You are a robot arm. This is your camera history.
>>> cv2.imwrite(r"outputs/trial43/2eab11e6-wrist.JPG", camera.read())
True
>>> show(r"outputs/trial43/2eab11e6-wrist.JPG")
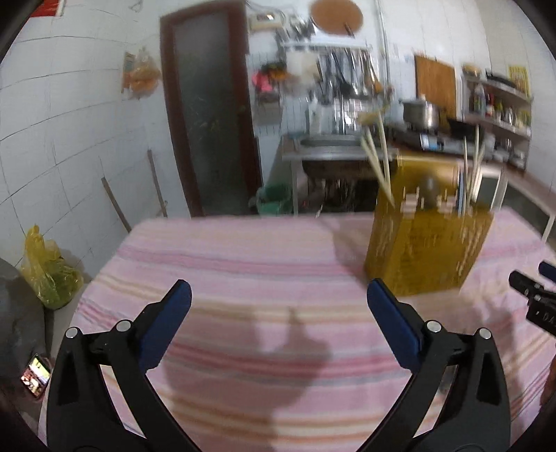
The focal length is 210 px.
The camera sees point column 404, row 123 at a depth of 1.131 meters.
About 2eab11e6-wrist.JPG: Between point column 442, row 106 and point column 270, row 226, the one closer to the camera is point column 270, row 226.
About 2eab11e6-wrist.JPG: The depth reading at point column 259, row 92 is 1.175 meters.
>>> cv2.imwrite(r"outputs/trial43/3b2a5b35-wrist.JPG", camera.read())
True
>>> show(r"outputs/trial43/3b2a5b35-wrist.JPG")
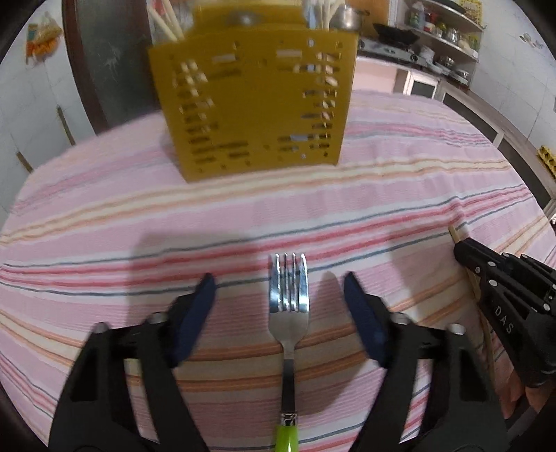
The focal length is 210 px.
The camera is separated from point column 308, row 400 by 0.087 meters.
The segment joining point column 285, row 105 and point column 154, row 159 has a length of 0.161 meters.
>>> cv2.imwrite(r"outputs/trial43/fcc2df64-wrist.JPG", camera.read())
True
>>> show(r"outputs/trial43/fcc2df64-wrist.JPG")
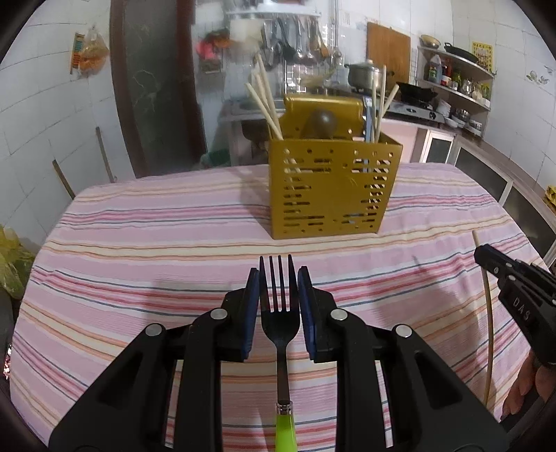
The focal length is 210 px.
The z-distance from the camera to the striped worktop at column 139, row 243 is 0.253 meters.
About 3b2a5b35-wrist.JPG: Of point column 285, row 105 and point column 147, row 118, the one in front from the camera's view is point column 285, row 105.
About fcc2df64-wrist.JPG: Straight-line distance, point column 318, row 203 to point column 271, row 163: 0.072 meters.
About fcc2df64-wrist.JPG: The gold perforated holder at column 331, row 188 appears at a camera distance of 0.229 meters.
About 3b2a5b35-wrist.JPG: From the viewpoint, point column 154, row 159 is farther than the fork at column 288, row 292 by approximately 0.083 meters.
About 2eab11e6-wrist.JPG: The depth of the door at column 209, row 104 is 1.276 meters.
